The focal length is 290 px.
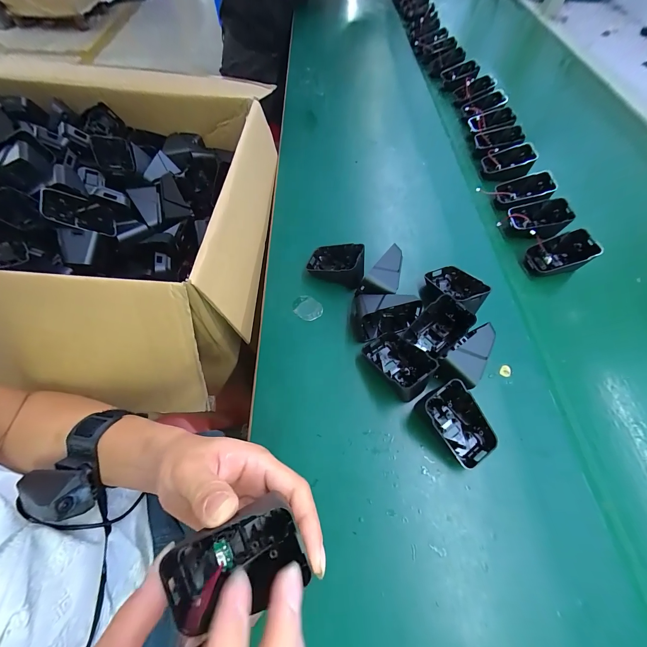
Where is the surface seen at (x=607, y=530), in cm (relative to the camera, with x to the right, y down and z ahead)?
(23.4, 17.0, 24.0)

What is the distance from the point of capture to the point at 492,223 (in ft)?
1.384

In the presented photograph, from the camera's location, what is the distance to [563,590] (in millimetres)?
218

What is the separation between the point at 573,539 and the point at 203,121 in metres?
0.686

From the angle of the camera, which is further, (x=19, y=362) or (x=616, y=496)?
(x=19, y=362)

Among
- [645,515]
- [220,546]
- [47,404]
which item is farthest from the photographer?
[47,404]

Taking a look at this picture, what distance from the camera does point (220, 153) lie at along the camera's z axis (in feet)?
1.689

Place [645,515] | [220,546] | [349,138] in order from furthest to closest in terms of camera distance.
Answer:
[349,138], [645,515], [220,546]

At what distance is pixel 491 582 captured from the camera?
8.68 inches

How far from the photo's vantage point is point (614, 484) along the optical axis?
25.8 cm

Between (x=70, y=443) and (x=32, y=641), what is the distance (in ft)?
0.456

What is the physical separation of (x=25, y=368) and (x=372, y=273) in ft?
1.249

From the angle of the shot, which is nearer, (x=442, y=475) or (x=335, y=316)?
(x=442, y=475)

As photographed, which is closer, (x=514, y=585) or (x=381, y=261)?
(x=514, y=585)

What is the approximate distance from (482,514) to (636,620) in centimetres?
11.7

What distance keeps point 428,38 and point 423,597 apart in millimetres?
970

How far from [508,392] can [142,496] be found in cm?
40.8

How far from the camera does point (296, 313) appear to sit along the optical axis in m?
0.342

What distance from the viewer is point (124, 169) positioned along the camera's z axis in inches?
16.49

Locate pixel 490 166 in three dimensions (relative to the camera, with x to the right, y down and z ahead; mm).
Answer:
(264, -248, 462)

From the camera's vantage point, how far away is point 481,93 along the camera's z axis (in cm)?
53.8

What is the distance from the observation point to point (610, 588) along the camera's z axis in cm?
22.0

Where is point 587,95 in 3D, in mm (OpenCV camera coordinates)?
(932, -807, 1032)
